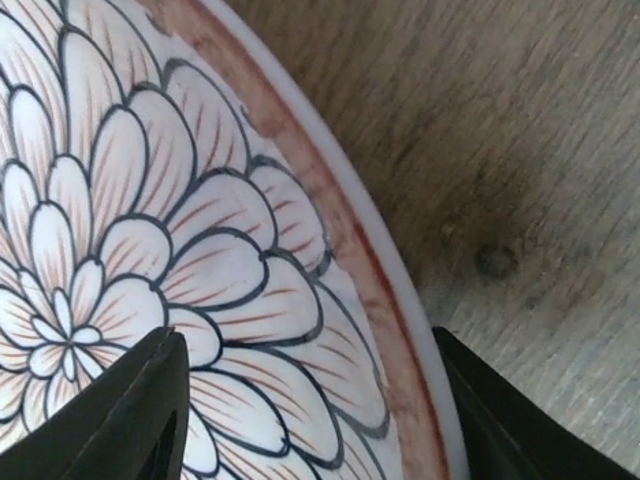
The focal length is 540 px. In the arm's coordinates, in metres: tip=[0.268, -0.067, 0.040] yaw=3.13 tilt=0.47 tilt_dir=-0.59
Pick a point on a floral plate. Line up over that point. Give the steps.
Floral plate: at (93, 167)
Where the gripper would land: (310, 346)
Offset right in the picture: about -0.055 m
Offset up in the picture: about 0.028 m
Picture right, in the arm's axes = (cos(yaw), sin(yaw)) = (cos(3.13), sin(3.13)) = (-1.000, 0.012)
Picture up, in the arm's axes = (-sin(yaw), cos(yaw)) = (-0.012, -1.000)
Move = offset right * picture right + offset up * picture up = -0.055 * (-1.000, 0.012) + 0.028 * (-0.012, -1.000) = (0.055, -0.029) m
Goal = tip + move = (0.268, -0.067) + (0.055, -0.029) = (0.323, -0.096) m
Length of the move = sqrt(0.055^2 + (-0.029)^2) = 0.062 m
Lined up to begin with (within 0.02 m)? 0.062 >= 0.02, so no
